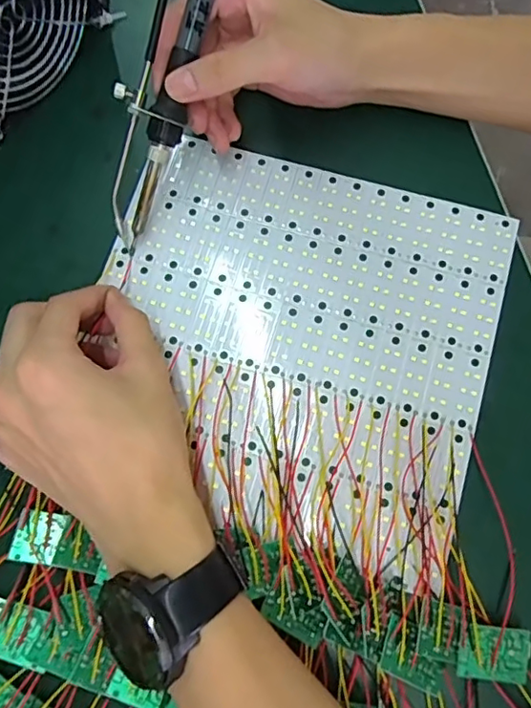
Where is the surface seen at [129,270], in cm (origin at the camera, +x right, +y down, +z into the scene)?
(-8.4, -5.2, 34.7)

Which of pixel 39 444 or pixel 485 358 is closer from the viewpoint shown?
pixel 39 444

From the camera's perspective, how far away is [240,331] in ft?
1.104

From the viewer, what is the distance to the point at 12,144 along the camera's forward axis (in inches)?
14.63

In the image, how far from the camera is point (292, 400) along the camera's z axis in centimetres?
32.5

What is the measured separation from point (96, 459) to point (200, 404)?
0.278 ft

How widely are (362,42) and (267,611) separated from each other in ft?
1.035

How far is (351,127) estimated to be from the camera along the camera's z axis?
35.7 centimetres

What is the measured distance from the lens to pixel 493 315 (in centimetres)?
32.9

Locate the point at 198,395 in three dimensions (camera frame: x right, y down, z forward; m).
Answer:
(-0.039, 0.024, 0.329)

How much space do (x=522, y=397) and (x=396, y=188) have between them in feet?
0.499

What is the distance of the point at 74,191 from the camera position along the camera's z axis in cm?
35.8

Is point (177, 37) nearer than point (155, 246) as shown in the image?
Yes

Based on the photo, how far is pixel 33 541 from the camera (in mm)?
306

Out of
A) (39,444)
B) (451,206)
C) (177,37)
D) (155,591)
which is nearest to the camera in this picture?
(155,591)

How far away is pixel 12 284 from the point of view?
351mm

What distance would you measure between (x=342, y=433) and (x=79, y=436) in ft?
0.469

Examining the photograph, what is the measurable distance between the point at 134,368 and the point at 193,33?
18.6 cm

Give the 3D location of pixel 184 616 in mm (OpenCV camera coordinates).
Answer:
(-33, 108, 236)

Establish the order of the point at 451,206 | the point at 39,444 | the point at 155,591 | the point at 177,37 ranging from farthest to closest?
the point at 451,206, the point at 177,37, the point at 39,444, the point at 155,591

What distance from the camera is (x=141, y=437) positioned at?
261 millimetres

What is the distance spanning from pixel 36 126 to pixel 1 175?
42mm
